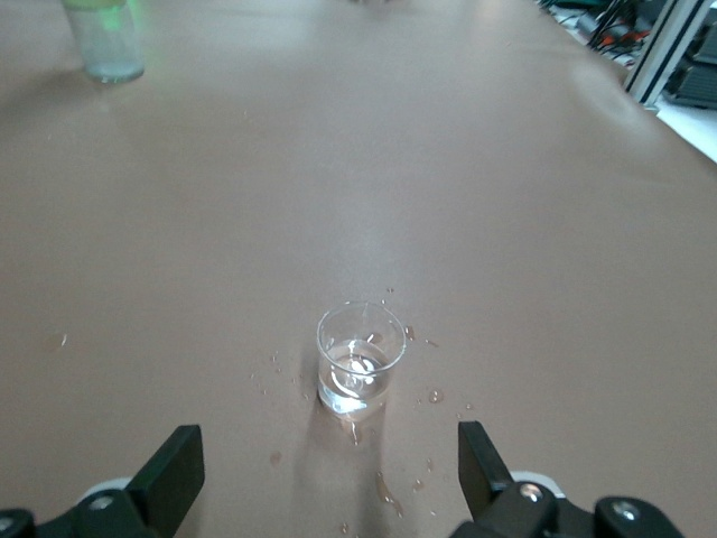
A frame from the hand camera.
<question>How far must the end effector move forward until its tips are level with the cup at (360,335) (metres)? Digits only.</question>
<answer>0.152</answer>
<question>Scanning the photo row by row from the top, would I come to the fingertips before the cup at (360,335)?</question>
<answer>no</answer>
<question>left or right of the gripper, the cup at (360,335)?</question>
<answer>right</answer>
